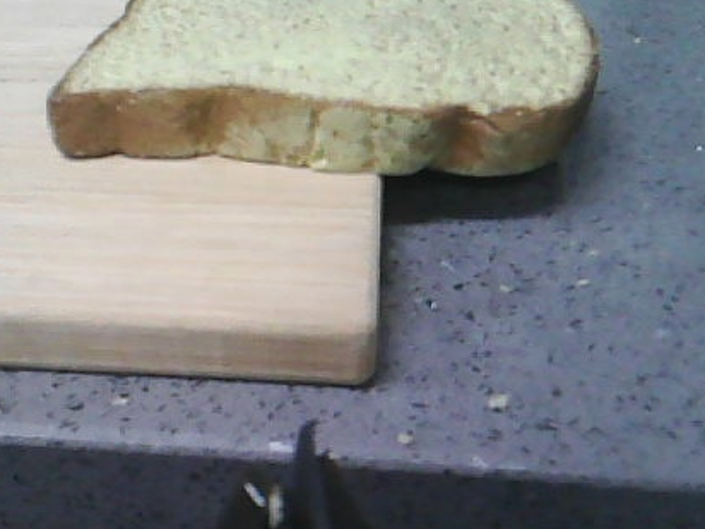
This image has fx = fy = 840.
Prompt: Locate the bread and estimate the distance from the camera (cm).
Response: (x=341, y=57), 24 centimetres

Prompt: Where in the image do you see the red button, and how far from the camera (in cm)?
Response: no red button in this image

